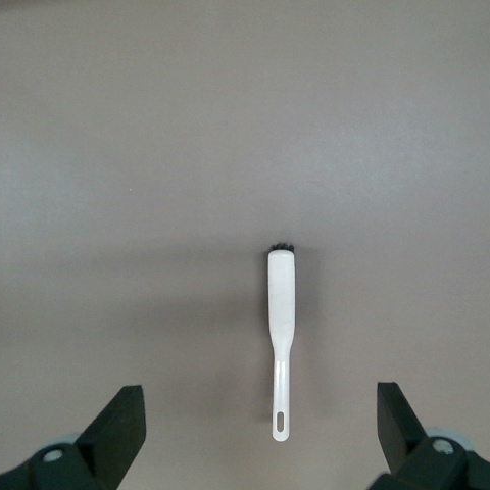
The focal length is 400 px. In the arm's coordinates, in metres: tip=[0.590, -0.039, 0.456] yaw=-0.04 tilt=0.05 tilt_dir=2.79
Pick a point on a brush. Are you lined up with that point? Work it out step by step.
Brush: at (281, 255)
Where the gripper would land: (290, 258)
Offset right in the picture: about -0.014 m
Offset up in the picture: about 0.005 m
Picture right, in the arm's axes = (cos(yaw), sin(yaw)) = (cos(-0.04), sin(-0.04)) = (0.999, -0.040)
Picture up, in the arm's axes = (-sin(yaw), cos(yaw)) = (0.040, 0.999)
Move = offset right * picture right + offset up * picture up = -0.014 * (0.999, -0.040) + 0.005 * (0.040, 0.999) = (-0.014, 0.006) m
Target = tip + move = (0.590, -0.039) + (-0.014, 0.006) = (0.576, -0.033) m
Distance to move = sqrt((-0.014)^2 + 0.006^2) = 0.015 m
Lined up (within 0.02 m)? 0.015 < 0.02, so yes
